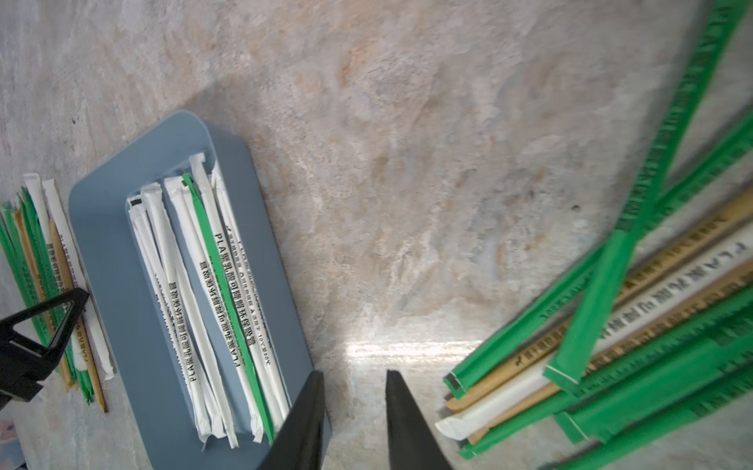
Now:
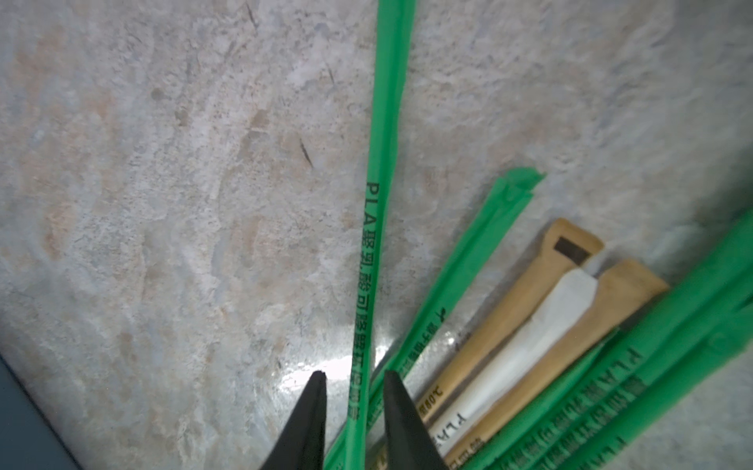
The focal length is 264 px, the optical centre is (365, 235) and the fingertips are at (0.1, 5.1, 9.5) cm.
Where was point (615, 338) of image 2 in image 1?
out of view
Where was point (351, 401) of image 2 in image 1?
[626, 214]
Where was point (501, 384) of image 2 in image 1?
out of view
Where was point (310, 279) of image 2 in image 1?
[598, 112]
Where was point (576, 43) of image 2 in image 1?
out of view
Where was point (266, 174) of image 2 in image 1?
[587, 13]
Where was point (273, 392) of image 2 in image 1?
[515, 220]
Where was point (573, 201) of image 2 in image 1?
out of view
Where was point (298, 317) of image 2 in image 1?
[570, 148]
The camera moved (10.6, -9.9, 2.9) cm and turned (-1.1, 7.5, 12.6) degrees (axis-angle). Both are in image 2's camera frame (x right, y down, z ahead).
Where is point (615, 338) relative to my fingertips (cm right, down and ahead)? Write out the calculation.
In image 1: out of view, so can't triangulate
Estimated depth ~ 8.9 cm
Right of the camera ~ 8.5 cm
Down from the camera ~ 3.3 cm
From the fingertips = (right, down, depth) - fingertips = (8.5, 3.3, 8.9) - (0.1, 5.1, 9.5) = (8.4, -1.8, -0.6) cm
If I closed now, would that point be between the fingertips? no
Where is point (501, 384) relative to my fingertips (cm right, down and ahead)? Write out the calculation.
In image 1: out of view, so can't triangulate
Estimated depth ~ 10.1 cm
Right of the camera ~ 5.2 cm
Down from the camera ~ 5.4 cm
From the fingertips = (right, down, depth) - fingertips = (5.2, 5.4, 10.1) - (0.1, 5.1, 9.5) = (5.1, 0.3, 0.6) cm
If I closed now, would that point be between the fingertips? no
